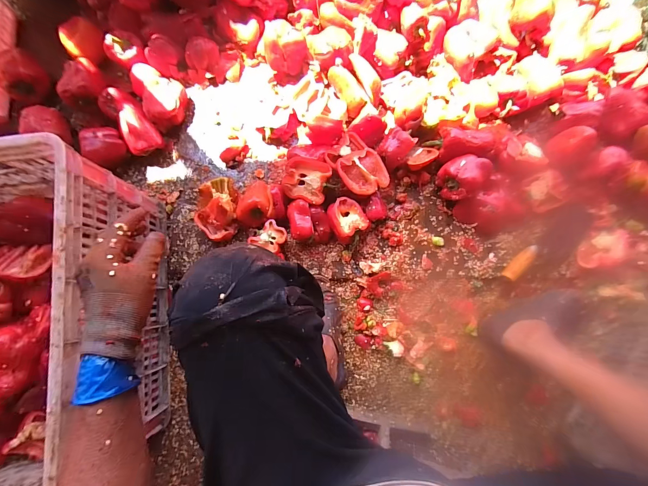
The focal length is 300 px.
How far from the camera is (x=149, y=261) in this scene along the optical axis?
1.063ft

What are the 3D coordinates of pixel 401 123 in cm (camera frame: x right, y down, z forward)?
(17.5, -26.9, 68.5)

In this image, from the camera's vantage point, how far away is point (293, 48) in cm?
67.8

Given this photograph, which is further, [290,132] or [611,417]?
[290,132]

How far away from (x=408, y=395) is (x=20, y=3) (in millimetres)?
1371

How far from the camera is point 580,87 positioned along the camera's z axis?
696mm

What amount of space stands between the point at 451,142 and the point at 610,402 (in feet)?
1.666

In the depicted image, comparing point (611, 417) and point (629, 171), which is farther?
point (629, 171)

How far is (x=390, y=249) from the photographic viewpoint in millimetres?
673

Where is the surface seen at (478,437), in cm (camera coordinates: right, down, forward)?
(31.7, 40.0, 62.6)

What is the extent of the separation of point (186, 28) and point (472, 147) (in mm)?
711

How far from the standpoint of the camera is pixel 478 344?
648mm

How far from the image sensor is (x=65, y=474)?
0.266 metres

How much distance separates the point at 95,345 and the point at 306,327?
0.664 ft

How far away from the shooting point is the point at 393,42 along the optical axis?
0.691 m

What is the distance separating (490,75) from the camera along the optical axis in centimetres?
74.5

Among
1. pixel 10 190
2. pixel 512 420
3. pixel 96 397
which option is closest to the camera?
pixel 96 397

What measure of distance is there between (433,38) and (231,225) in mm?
631

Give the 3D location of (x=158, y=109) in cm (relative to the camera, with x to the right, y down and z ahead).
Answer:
(-37.7, -30.4, 69.5)

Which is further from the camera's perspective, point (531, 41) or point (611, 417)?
point (531, 41)

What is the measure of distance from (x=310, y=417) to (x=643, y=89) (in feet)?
3.345

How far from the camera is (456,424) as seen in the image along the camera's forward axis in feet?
2.059

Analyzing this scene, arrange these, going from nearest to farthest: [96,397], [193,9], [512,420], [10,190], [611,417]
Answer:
1. [96,397]
2. [611,417]
3. [10,190]
4. [512,420]
5. [193,9]
